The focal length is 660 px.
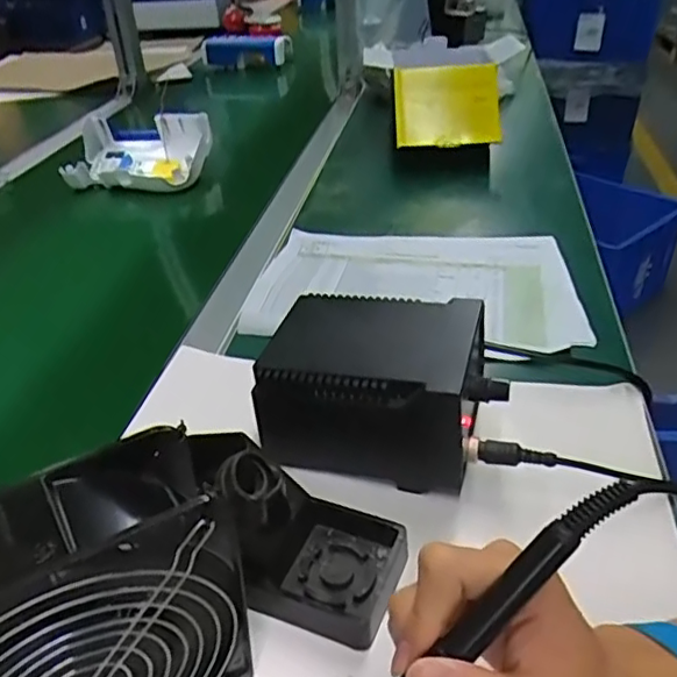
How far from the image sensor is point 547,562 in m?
0.24

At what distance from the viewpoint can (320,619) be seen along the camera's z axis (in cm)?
36.1

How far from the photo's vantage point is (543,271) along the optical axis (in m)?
0.68

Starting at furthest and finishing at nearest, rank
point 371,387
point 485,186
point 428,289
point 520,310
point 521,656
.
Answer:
point 485,186, point 428,289, point 520,310, point 371,387, point 521,656

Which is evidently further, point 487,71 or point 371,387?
point 487,71

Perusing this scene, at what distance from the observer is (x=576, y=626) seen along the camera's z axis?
0.27 meters

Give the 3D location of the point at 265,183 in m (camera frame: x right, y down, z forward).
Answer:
(-0.162, -0.346, 1.478)

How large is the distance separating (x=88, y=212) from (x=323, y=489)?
27.36 inches

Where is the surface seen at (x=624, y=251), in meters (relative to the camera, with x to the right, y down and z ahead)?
(0.668, -0.203, 1.551)

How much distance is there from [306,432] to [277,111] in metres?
1.12

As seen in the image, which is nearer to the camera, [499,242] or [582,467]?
[582,467]

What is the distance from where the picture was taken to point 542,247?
0.71 m

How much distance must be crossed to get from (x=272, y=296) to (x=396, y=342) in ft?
0.65

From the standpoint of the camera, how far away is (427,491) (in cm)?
44.3

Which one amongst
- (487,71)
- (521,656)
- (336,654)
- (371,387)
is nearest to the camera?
(521,656)

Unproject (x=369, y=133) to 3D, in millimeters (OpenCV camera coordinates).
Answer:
(46, -308, 993)

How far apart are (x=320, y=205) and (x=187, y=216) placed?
0.28m

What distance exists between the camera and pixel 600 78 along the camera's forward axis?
1.59 m

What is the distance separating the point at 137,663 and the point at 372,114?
35.24 inches

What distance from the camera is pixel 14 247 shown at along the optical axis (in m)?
0.97

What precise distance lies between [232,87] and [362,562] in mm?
1309

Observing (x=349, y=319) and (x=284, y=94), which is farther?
(x=284, y=94)

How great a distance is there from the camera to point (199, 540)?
26.1cm
